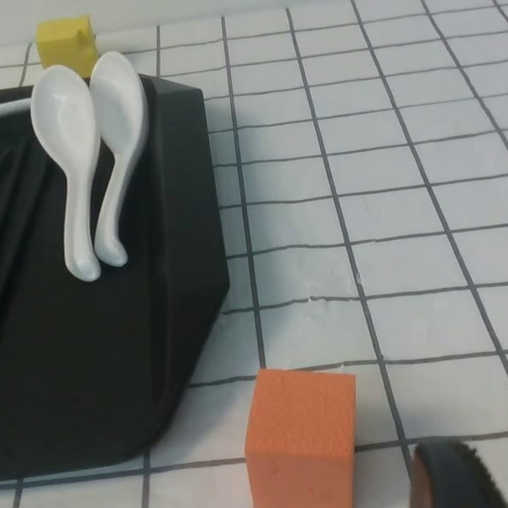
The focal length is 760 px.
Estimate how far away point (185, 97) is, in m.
0.397
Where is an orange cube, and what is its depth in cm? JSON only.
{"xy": [302, 440], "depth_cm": 22.4}
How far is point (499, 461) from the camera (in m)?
0.250
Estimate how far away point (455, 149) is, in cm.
37.6
